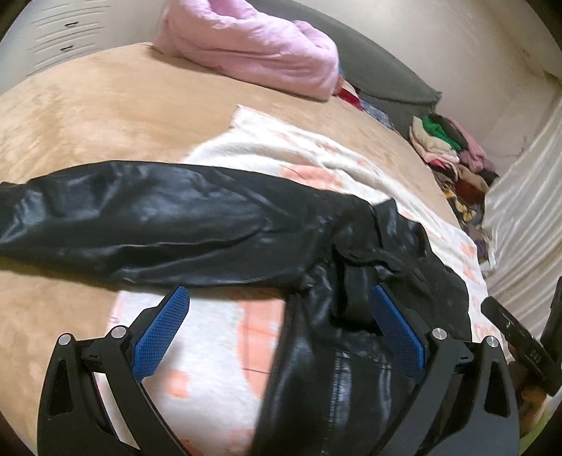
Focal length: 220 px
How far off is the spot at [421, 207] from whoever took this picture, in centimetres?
I'd estimate 64.3 cm.
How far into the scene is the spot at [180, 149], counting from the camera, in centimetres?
It's 30.5 cm away.
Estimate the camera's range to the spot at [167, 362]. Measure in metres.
I'd say 0.137 m.
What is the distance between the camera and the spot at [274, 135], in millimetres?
417 mm from the camera.
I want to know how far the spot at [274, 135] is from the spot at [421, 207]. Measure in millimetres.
The distance is about 552 mm.
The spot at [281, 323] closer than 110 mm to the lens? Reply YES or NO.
NO
